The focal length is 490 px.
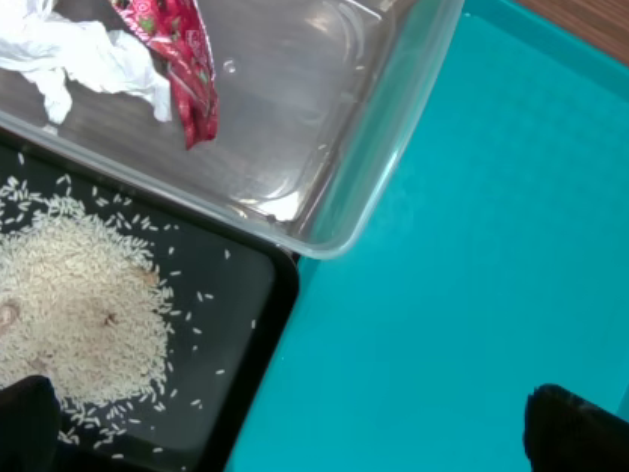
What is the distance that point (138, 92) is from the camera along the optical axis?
29.0 cm

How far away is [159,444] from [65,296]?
4.67 inches

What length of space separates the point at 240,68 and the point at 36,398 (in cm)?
27.8

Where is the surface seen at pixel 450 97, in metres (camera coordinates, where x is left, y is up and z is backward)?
(-0.098, 0.100, -0.355)

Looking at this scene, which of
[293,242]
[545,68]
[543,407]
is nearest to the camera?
[543,407]

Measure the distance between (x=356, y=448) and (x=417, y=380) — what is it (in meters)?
0.066

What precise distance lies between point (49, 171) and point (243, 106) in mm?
132

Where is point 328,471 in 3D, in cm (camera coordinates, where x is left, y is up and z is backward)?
(-1.0, -17.0, -35.5)

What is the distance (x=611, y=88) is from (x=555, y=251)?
13.1 centimetres

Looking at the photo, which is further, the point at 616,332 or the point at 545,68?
the point at 616,332

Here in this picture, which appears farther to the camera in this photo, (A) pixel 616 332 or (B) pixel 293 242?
(A) pixel 616 332

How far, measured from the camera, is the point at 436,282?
363 millimetres

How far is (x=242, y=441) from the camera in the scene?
34.0 centimetres

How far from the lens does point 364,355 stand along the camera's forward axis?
1.165 ft

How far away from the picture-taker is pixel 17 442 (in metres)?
0.080

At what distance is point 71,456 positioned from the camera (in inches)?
12.47

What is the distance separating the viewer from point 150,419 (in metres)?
0.327

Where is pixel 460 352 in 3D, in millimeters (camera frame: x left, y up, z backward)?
(-109, -87, -370)

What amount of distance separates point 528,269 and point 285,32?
24.9 cm

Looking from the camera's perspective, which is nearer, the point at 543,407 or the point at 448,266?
the point at 543,407

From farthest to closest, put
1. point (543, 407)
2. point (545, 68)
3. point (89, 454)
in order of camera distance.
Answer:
point (545, 68)
point (89, 454)
point (543, 407)

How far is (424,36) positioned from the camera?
255 mm

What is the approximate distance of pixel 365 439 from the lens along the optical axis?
14.16 inches
